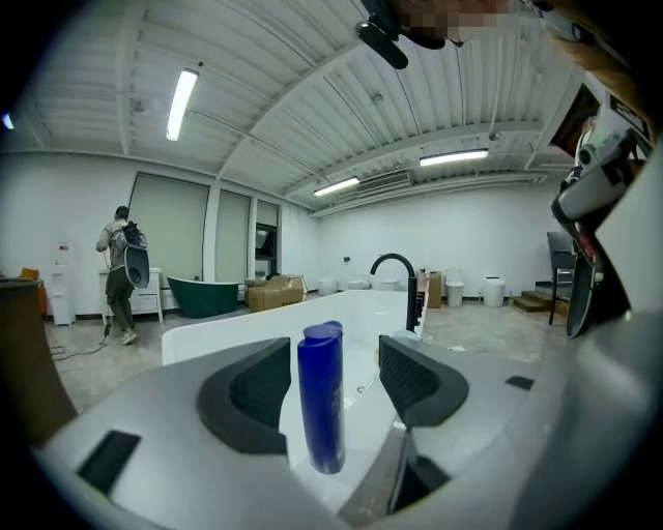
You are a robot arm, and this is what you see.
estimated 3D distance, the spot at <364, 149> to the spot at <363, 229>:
2.15 m
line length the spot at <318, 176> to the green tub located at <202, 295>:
3.00 m
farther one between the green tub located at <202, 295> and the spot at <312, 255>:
The spot at <312, 255>
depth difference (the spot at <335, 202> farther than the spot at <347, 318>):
3.20 m
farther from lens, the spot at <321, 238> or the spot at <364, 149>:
The spot at <321, 238>
